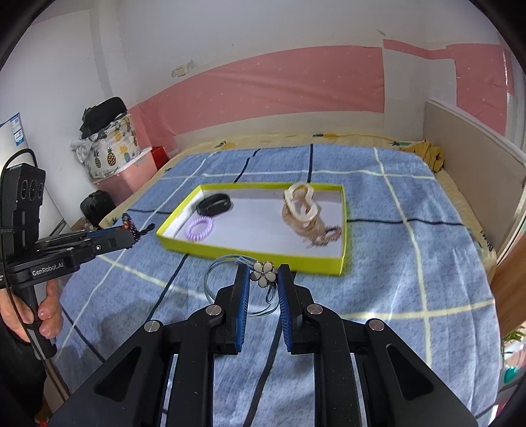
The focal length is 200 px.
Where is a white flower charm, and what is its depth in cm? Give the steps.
Pixel: (263, 275)
Edges: (262, 287), (263, 263)
Size in the image = √((263 - 262)² + (287 - 263)²) = 24 px
Actual size ≈ 1.5 cm
Depth = focal length · actual size / size in the image = 200 · 1.5 / 24 = 12.5 cm
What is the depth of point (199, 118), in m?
1.461
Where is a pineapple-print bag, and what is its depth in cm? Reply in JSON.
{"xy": [112, 147], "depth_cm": 106.4}
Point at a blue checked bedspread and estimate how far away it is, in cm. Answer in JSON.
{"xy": [415, 273], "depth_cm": 19.1}
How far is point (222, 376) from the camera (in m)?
0.152
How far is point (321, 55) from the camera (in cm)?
90.6
